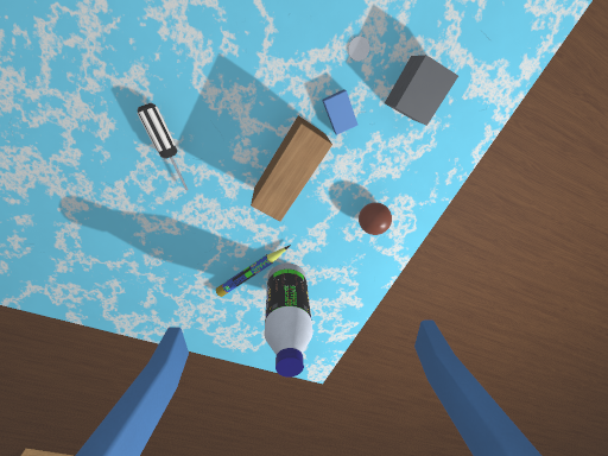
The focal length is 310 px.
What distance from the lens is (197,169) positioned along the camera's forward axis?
0.385 metres

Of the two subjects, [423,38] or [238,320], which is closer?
[423,38]

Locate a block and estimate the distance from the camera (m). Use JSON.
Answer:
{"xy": [290, 169], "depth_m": 0.331}

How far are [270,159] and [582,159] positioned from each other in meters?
1.266

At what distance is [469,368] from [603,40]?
1.439 m

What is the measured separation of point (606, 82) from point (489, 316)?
979 millimetres

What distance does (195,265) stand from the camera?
448mm

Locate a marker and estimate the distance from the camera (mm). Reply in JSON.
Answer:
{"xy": [249, 272], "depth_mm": 442}

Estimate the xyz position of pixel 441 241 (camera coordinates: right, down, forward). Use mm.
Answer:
(538, 54, 1227)

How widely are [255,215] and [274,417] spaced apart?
1626 millimetres

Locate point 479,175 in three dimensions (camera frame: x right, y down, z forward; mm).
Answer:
(621, -187, 1108)

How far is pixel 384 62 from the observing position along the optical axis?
34.4 cm

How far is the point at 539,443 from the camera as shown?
197.9 centimetres

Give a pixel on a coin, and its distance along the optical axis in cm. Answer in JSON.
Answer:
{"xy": [359, 49], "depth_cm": 33.5}

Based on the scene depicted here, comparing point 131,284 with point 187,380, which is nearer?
point 131,284

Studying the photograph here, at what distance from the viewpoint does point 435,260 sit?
4.158ft

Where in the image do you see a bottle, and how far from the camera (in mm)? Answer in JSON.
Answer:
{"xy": [287, 317], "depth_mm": 359}

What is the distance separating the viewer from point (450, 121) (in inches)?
14.91

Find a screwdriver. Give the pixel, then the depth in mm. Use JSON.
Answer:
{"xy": [159, 133], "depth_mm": 343}

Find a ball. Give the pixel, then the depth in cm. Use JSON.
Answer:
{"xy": [374, 219], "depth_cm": 38.8}

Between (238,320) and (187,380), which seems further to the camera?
(187,380)

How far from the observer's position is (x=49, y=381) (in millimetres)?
1437

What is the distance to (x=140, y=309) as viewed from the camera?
18.81 inches
